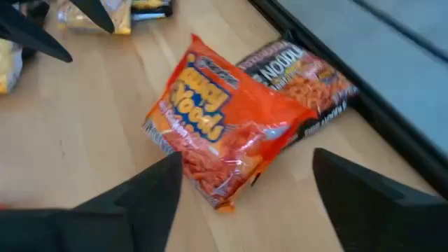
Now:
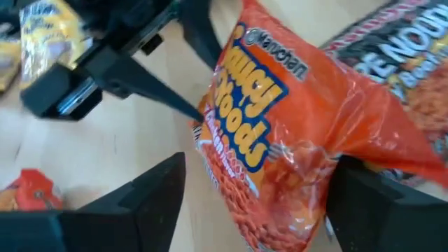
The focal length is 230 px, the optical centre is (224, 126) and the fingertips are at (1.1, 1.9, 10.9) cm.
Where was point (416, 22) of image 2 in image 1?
[278, 58]
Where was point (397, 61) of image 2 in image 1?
[268, 80]
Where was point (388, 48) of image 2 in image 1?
[264, 72]
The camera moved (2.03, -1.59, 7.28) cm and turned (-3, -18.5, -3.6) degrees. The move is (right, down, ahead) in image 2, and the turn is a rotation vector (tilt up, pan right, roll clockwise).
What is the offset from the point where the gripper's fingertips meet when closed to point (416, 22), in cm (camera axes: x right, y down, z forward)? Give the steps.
Same point in image 1: (278, 58)
Lens distortion: too large to triangulate
Depth ≈ 13.6 cm
Right of the camera ≈ 11.5 cm
Down from the camera ≈ -6.2 cm
Offset = (right, down, depth) - fingertips = (11.5, -6.2, 13.6) - (1.1, 1.9, 10.9) = (10.4, -8.1, 2.7) cm
If I closed now, would that point be between the fingertips? no
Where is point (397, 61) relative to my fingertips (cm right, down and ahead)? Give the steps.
Same point in image 1: (268, 80)
Lens distortion: small, but there's too little parallax to triangulate reliably
Depth ≈ 12.6 cm
Right of the camera = (x - centre x) × depth / focal length = (397 - 224) × 12.6 / 230 = 9.5 cm
Down from the camera = (y - centre y) × depth / focal length = (61 - 126) × 12.6 / 230 = -3.6 cm
Offset = (right, down, depth) - fingertips = (9.5, -3.6, 12.6) - (1.1, 1.9, 10.9) = (8.4, -5.5, 1.7) cm
If I closed now, would that point be between the fingertips? no
